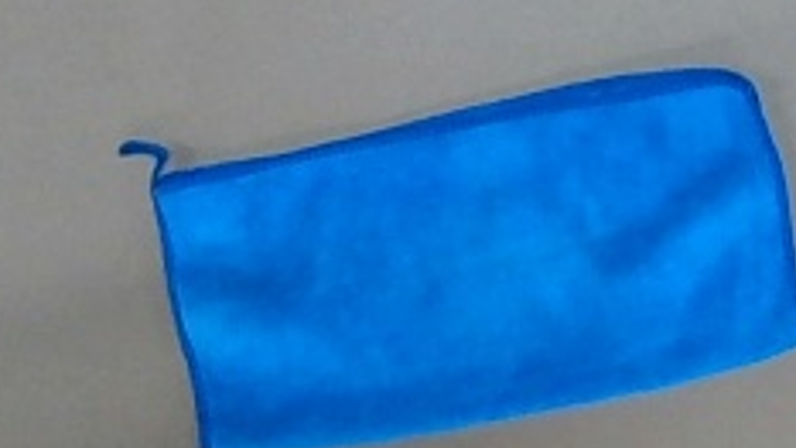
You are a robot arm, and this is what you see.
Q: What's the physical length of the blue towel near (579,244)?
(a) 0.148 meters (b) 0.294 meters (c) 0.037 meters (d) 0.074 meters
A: (b) 0.294 meters
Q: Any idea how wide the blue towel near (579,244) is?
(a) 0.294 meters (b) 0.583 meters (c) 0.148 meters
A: (c) 0.148 meters
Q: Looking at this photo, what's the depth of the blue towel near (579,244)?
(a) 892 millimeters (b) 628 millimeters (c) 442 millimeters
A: (b) 628 millimeters
